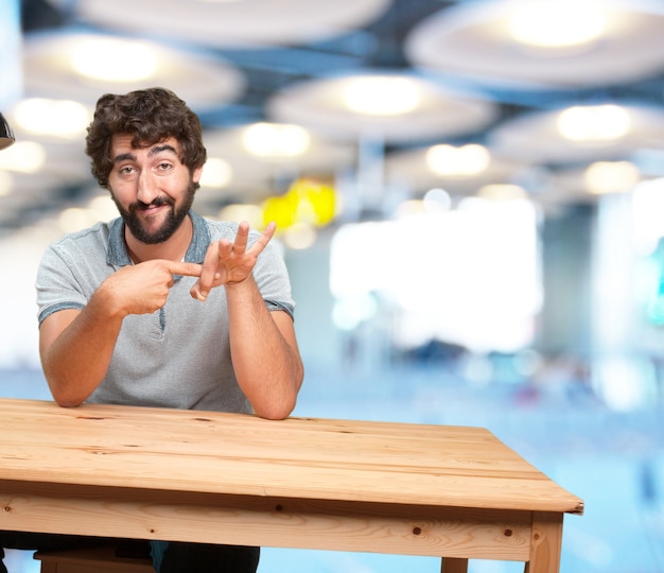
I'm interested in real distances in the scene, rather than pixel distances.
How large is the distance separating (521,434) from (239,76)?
341 cm

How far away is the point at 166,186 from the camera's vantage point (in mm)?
1500

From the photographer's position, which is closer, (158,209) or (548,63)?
(158,209)

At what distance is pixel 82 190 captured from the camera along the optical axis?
7.18 meters

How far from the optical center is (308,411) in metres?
6.11

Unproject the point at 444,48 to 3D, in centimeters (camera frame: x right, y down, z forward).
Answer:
(65, -137, 457)

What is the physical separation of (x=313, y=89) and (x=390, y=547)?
4.80 metres

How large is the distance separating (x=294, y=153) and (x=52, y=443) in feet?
18.1

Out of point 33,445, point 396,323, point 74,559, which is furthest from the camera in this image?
point 396,323

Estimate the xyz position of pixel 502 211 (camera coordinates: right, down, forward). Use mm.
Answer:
(1400, -615, 6535)

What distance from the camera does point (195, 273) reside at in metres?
1.34

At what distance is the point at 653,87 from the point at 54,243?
219 inches

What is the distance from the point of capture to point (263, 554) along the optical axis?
305 centimetres

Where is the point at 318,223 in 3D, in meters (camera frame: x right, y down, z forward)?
(-0.10, -0.50, 6.26)

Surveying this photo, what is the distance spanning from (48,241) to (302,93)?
3239mm

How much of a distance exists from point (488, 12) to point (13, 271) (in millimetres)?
5260

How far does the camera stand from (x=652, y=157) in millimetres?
6457

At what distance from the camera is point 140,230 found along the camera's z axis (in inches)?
59.7

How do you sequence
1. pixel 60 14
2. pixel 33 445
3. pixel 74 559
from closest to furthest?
pixel 33 445 < pixel 74 559 < pixel 60 14

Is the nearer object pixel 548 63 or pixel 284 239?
pixel 548 63

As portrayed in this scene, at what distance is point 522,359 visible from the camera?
6473mm

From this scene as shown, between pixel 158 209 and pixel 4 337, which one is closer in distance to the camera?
pixel 158 209

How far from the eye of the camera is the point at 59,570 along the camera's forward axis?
1.34 m
